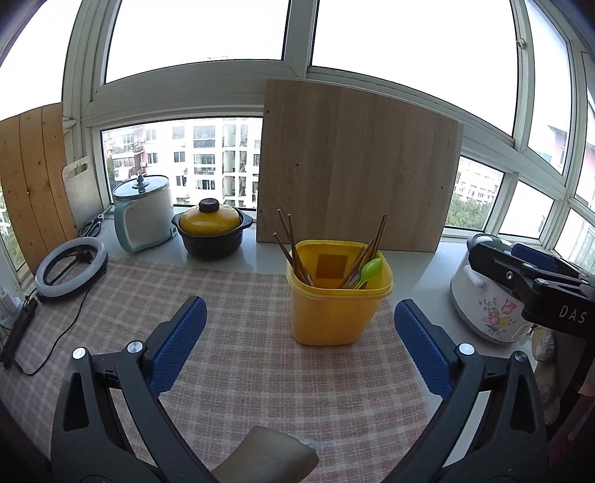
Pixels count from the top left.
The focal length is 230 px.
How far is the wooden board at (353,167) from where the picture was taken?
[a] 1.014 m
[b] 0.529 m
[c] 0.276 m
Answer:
b
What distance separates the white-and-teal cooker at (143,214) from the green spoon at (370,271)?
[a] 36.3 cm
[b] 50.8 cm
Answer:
b
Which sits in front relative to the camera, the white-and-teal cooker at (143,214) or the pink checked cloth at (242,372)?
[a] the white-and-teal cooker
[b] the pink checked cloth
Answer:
b
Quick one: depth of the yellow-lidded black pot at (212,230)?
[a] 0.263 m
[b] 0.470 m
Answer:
b
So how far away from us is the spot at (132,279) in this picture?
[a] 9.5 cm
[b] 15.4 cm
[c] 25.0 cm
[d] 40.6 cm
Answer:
d
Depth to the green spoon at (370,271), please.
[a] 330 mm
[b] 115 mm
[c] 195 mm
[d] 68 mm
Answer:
a
